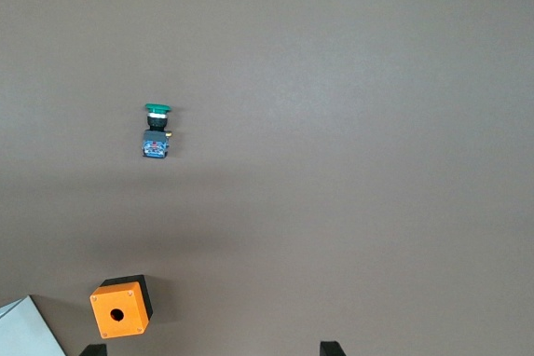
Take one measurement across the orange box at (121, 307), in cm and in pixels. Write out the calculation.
Actual span ≈ 9.6 cm
Edge pixels: (117, 277), (125, 335)
Span in the image = √((125 - 117)² + (335 - 277)²) = 59 px
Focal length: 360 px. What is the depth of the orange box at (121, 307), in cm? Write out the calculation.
Distance = focal length × actual span / span in the image = 360 × 9.6 / 59 = 58.6 cm
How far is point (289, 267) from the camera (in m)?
0.616
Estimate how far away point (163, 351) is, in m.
0.663
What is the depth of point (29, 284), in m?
0.633
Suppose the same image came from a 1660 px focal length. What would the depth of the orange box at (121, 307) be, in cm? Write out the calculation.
Distance = focal length × actual span / span in the image = 1660 × 9.6 / 59 = 270.1 cm
